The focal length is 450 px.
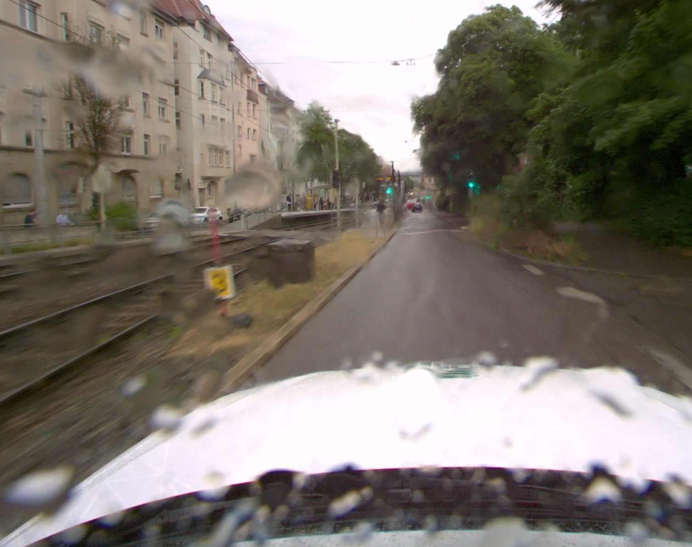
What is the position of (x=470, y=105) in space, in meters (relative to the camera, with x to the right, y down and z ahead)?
(7.75, -10.20, 25.63)

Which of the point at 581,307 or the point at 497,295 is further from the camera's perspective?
the point at 497,295

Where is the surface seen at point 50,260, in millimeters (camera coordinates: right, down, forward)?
(-8323, -544, 15107)

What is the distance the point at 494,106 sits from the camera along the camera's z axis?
81.7ft

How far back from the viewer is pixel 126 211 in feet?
103

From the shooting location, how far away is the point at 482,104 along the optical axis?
989 inches

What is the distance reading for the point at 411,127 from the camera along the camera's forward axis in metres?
33.4

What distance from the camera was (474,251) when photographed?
13.2 meters

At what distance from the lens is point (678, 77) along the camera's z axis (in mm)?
6460

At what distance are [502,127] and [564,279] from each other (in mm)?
21359

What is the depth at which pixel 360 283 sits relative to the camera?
895 cm

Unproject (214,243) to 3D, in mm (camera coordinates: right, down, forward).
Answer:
(-5989, -1547, 23151)

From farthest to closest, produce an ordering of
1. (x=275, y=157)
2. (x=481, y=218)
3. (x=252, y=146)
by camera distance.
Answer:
1. (x=275, y=157)
2. (x=252, y=146)
3. (x=481, y=218)

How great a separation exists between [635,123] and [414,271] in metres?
5.41

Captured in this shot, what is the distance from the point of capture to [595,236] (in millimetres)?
11485

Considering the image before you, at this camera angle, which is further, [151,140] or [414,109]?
[151,140]

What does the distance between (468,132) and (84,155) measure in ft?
71.5

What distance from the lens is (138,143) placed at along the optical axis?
36127 millimetres

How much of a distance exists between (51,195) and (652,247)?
32.6m

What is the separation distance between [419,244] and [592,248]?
7524 mm

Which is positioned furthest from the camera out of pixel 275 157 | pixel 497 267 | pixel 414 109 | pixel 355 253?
pixel 275 157

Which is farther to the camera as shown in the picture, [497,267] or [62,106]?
[62,106]

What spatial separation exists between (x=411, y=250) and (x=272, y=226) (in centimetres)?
2198
